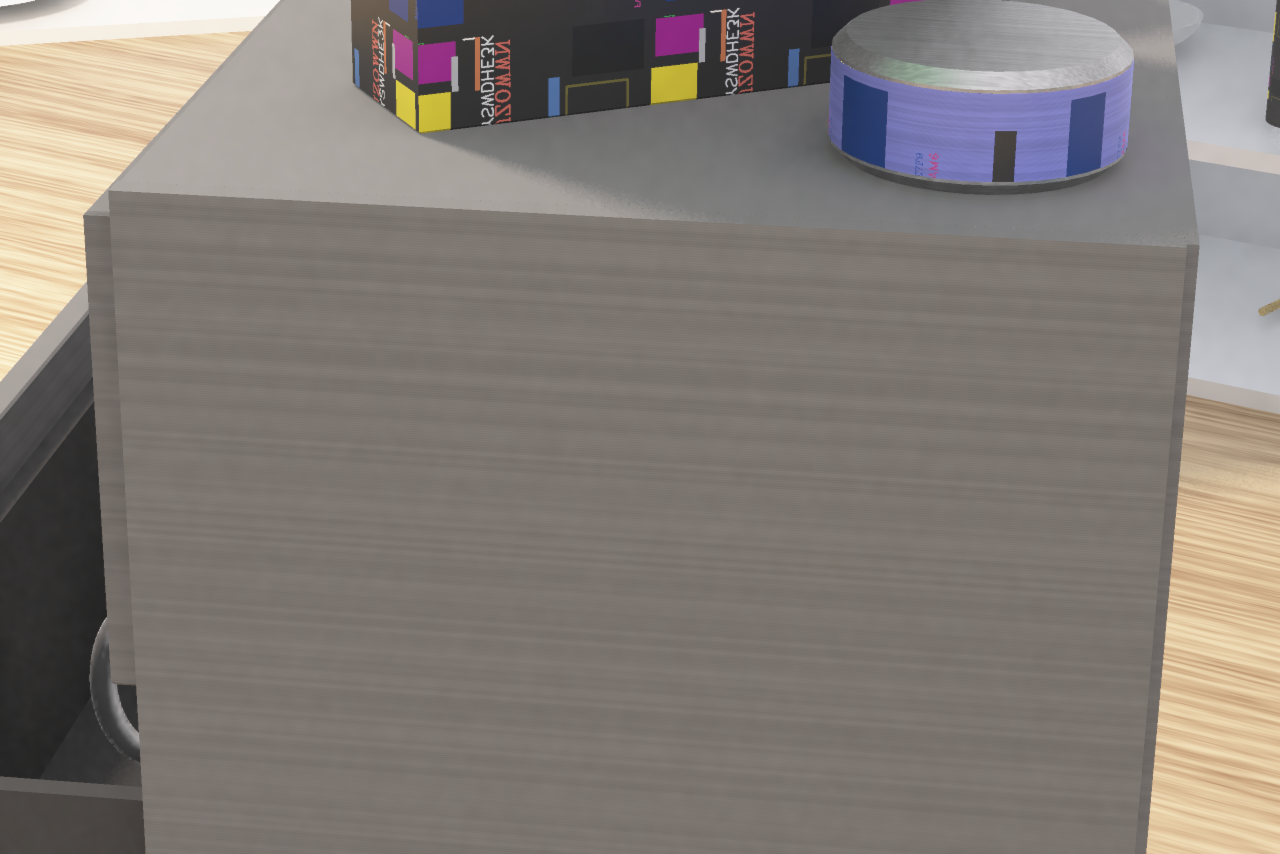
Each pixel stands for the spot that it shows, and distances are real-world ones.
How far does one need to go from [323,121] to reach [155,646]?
0.527ft

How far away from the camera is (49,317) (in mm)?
2119

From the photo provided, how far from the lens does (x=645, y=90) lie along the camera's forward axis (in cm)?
91.7

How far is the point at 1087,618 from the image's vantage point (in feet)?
2.789

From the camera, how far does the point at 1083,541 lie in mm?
841

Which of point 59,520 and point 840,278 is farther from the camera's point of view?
point 59,520

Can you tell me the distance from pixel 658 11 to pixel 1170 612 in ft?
2.903

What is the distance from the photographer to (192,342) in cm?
85.2

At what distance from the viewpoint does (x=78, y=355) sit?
1223mm

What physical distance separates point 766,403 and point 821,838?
0.446 ft

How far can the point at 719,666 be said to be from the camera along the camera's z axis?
870 millimetres

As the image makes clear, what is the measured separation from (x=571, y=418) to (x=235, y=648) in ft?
0.411

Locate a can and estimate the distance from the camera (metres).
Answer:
(980, 96), 0.831 metres

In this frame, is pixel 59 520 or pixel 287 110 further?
pixel 59 520

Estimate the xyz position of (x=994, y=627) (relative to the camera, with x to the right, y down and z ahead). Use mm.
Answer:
(99, 56, 855)

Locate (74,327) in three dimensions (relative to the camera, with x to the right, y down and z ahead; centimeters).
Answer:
(-22.4, -3.9, 121.8)

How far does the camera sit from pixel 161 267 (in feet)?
2.772

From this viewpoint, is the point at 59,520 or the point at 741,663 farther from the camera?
the point at 59,520
